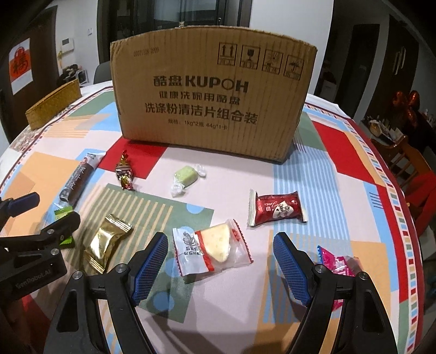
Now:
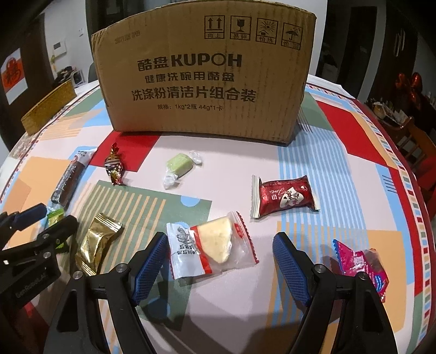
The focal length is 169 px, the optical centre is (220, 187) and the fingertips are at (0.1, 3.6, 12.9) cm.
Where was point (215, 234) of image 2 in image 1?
[216, 238]
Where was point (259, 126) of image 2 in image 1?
[258, 145]
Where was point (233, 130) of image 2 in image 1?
[235, 148]
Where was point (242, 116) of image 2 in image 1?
[243, 136]
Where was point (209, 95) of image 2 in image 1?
[216, 115]
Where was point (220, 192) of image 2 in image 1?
[221, 202]
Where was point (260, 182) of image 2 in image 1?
[257, 196]
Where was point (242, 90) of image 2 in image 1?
[246, 113]
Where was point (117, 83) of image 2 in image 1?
[131, 94]
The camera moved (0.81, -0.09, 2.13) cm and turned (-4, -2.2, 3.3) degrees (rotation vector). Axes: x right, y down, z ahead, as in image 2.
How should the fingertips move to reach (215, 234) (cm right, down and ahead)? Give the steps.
In image 1: (216, 238)
Lens distortion: too large to triangulate
Estimated depth: about 11.4 cm
Right of the camera = (x - centre x) * depth / focal length = (215 - 220) * 11.4 / 169 = -0.3 cm
Down from the camera = (y - centre y) * depth / focal length = (234 - 187) * 11.4 / 169 = 3.2 cm
Offset = (right, down, depth) - fingertips = (-0.3, 3.2, 11.4) - (0.1, 3.6, 12.9) = (-0.4, -0.4, -1.5) cm
Between the fingers? yes
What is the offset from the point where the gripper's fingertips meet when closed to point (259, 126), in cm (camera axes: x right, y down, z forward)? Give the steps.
In image 1: (258, 145)
Lens distortion: small
Corrected for the turn = (258, 145) rotated by (4, 2.2, -3.3) degrees = (263, 129)
Shift in x = 263 - 259 = 4 px, too small to triangulate
Estimated depth: about 16.7 cm
Right of the camera: about 4.2 cm
Down from the camera: about -6.5 cm
Offset = (right, down, depth) - fingertips = (4.2, -6.5, 16.7) - (0.1, 3.6, 12.9) = (4.1, -10.1, 3.8) cm
Between the fingers? no
